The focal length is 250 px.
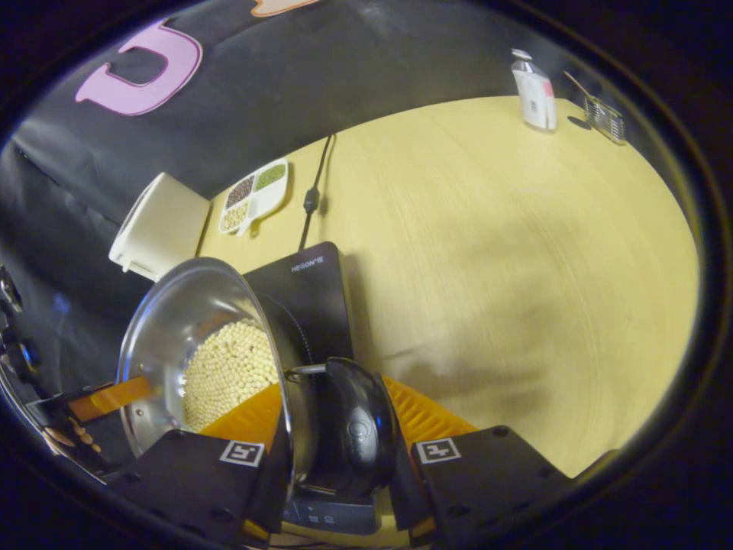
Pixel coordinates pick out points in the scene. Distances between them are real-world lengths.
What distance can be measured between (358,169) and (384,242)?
159mm

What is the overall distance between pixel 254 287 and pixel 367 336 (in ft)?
0.422

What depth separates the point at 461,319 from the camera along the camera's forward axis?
0.669 ft

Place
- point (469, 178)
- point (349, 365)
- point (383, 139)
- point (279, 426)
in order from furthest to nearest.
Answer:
point (383, 139)
point (469, 178)
point (349, 365)
point (279, 426)

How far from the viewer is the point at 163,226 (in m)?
0.334

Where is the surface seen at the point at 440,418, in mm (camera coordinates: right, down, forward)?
(36, 72, 88)

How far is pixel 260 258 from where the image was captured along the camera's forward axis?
0.331m

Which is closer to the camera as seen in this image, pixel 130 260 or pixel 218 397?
pixel 218 397

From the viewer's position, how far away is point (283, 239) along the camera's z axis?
1.082ft

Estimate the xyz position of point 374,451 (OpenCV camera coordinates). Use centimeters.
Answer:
(0.6, 7.8, 7.2)

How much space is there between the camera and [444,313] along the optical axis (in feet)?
0.695

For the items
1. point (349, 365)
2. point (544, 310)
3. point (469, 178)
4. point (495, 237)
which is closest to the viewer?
point (349, 365)

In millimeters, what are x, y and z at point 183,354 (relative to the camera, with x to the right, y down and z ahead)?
(-214, 107, 216)

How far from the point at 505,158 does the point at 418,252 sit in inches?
8.02

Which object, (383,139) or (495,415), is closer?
(495,415)

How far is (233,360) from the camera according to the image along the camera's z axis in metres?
0.194

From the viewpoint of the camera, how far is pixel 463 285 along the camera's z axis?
8.53 inches

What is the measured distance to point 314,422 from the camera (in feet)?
0.349

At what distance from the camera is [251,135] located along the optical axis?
36.1 cm

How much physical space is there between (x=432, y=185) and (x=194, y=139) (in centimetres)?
44.7

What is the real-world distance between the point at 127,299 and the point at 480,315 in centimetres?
79.0

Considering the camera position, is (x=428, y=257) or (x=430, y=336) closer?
(x=430, y=336)

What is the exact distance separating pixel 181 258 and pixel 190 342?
0.838ft
